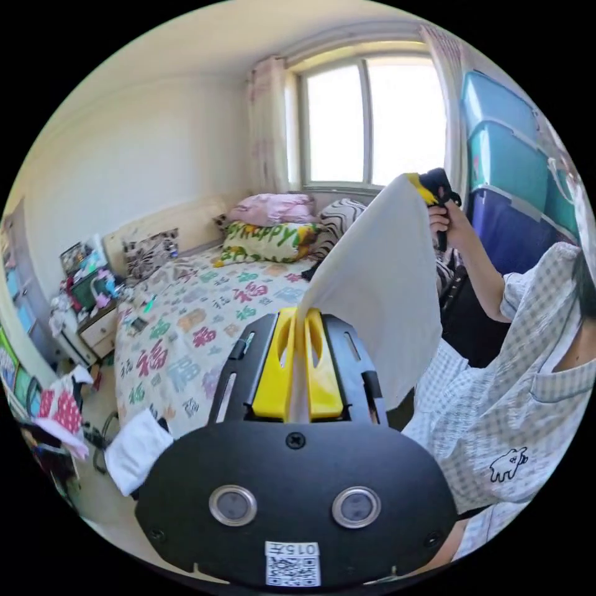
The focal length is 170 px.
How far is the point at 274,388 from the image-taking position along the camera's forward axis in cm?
6.8

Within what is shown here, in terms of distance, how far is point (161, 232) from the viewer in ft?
3.944

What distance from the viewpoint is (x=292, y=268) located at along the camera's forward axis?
1173 millimetres

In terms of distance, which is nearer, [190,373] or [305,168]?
[190,373]

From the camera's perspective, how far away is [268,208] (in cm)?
121.2

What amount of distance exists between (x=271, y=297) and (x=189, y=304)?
50.4 centimetres

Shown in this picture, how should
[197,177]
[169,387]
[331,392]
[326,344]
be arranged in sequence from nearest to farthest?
[331,392], [326,344], [169,387], [197,177]

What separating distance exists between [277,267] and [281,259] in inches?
3.21

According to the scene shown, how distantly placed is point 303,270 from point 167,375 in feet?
3.148

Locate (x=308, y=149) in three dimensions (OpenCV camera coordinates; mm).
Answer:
(62, -1479, 1287)

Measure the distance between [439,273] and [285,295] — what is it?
0.769 metres

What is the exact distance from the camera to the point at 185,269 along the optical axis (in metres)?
1.174

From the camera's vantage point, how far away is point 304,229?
1.203m

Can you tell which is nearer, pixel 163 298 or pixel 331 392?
pixel 331 392

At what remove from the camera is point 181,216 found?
4.490ft

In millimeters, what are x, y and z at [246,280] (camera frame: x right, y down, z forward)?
(-354, -146, 1070)

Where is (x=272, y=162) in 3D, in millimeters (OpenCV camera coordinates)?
(-284, -1353, 1339)

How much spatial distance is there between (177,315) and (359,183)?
63.57 inches

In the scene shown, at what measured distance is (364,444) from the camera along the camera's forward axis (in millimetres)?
43

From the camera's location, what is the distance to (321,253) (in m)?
1.235

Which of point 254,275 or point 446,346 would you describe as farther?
point 254,275

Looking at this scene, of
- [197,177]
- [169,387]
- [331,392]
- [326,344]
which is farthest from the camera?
[197,177]

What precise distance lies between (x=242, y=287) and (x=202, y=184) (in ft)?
4.754
